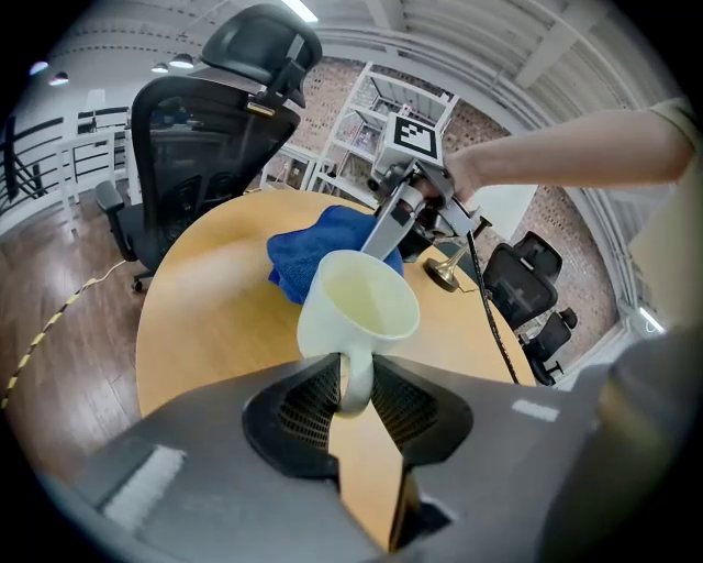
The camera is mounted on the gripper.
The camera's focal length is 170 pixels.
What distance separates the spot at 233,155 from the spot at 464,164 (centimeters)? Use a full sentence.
distance from the spot at 233,155 to the spot at 464,164 is roughly 60.6 centimeters
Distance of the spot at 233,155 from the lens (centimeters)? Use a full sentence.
Measured from the camera, the spot at 233,155 is 38.1 centimeters away.
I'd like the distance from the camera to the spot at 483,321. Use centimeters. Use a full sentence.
The spot at 483,321 sits 41.6 centimeters from the camera.
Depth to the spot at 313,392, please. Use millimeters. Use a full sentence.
Looking through the camera, the spot at 313,392 is about 70 millimeters away.
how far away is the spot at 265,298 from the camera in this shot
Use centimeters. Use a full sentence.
The camera sees the spot at 265,298 at a depth of 17.1 centimeters.
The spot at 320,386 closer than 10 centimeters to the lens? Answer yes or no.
Yes.
